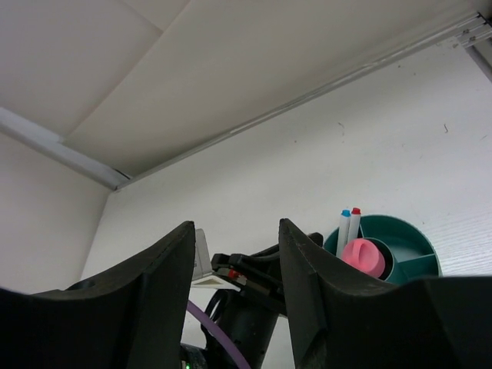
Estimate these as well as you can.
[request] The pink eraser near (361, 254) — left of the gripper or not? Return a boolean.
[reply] False
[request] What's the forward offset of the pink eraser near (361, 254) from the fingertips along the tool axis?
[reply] Around 7.5 cm
